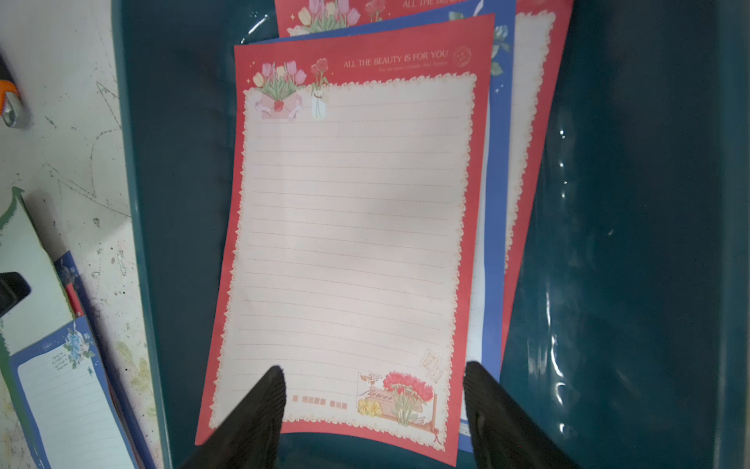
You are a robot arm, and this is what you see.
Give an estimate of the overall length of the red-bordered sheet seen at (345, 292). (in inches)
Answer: 9.9
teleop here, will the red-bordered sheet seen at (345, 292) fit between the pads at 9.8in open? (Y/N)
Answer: Y
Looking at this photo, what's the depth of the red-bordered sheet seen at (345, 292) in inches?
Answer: 7.1
